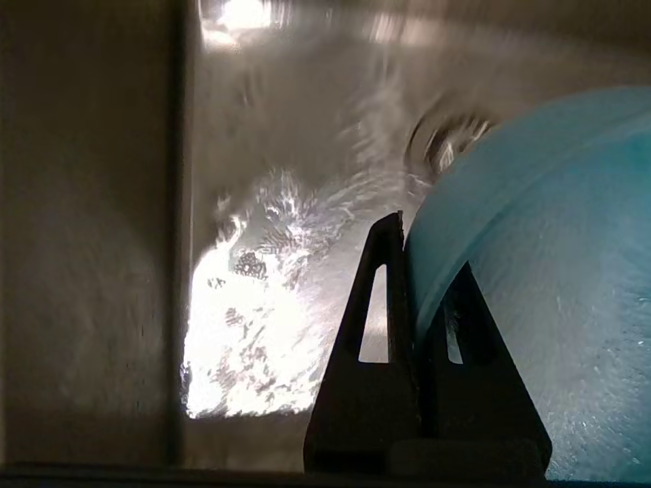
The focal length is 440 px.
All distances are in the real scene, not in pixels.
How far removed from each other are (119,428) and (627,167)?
0.898ft

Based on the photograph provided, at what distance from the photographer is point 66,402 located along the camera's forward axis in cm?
19.6

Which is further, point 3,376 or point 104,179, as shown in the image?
point 104,179

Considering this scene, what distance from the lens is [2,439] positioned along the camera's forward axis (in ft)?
0.507

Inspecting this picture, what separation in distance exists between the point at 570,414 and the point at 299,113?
0.925 ft

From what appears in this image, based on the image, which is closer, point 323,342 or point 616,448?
point 616,448

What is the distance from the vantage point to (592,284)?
13.9 cm

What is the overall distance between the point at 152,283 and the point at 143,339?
0.037 meters

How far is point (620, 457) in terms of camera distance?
0.136 meters

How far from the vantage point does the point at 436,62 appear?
355mm

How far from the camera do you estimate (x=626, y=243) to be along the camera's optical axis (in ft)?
0.435

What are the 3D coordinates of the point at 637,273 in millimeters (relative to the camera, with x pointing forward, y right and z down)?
(135, 102, 10)

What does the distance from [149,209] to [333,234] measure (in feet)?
0.460

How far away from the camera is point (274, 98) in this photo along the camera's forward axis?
347 mm

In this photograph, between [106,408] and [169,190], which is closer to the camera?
[106,408]

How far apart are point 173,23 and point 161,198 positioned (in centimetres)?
12.2

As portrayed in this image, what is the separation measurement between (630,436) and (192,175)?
0.313 metres

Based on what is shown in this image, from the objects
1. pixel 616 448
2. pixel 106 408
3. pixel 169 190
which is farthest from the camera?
pixel 169 190

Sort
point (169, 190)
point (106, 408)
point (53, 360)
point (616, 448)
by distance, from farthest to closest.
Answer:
point (169, 190), point (106, 408), point (53, 360), point (616, 448)

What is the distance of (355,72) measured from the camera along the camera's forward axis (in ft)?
1.151

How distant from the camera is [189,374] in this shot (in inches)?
14.30

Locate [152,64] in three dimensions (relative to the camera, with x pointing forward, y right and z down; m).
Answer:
(0.281, -0.105, -0.110)

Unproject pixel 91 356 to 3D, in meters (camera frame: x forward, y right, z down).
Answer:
(0.217, -0.110, 0.053)
